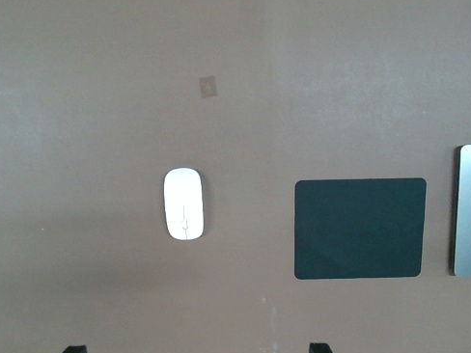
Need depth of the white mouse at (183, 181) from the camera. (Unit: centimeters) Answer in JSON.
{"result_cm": 57}
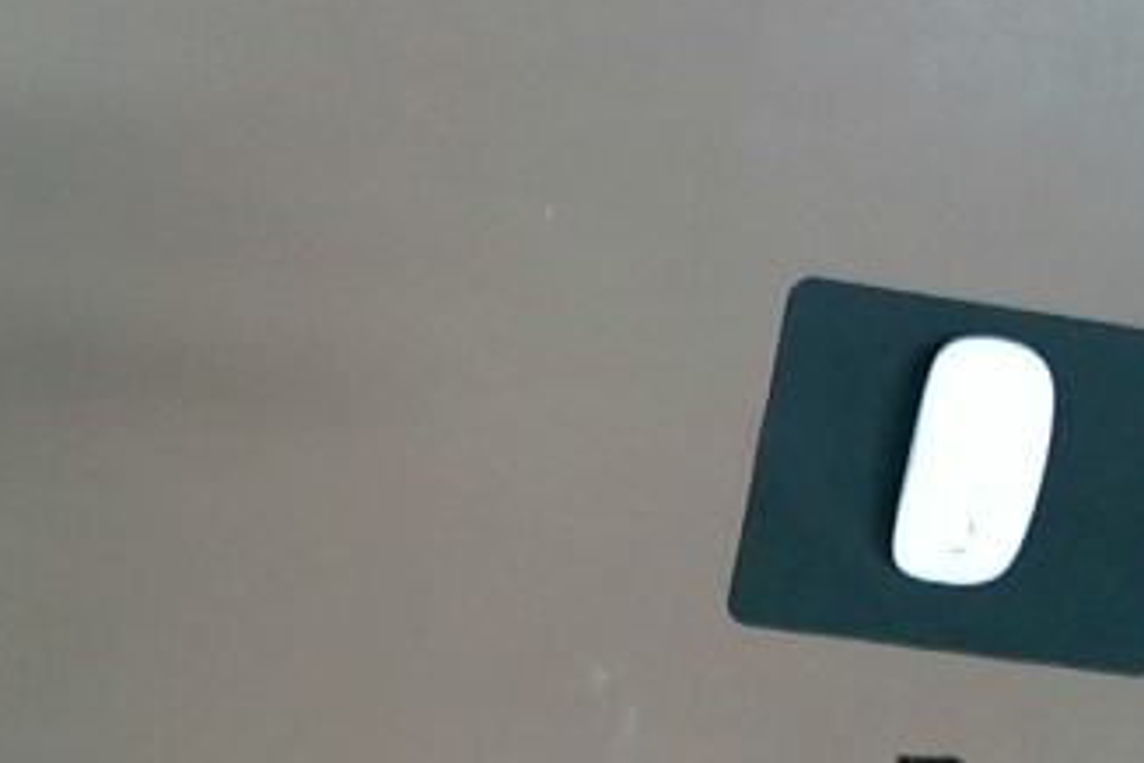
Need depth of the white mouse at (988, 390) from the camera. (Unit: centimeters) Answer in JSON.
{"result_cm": 58}
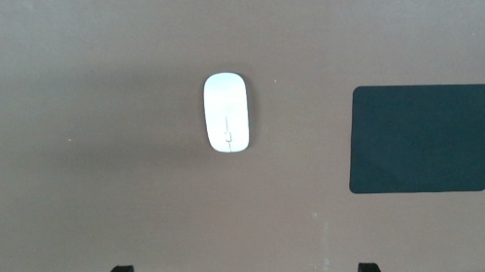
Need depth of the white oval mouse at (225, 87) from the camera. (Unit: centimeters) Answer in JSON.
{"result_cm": 51}
